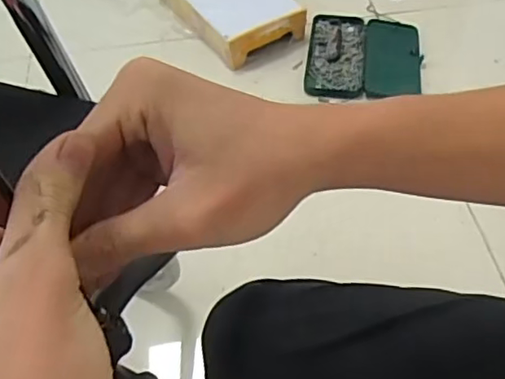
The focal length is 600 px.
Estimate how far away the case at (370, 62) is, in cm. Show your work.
Edge pixels: (306, 57), (422, 57)
Physical size ≈ 25.4 cm
Size in the image = 422 − 306 = 116 px
Distance = focal length × physical size ÷ size in the image = 600 × 25.4 ÷ 116 = 131.4 cm
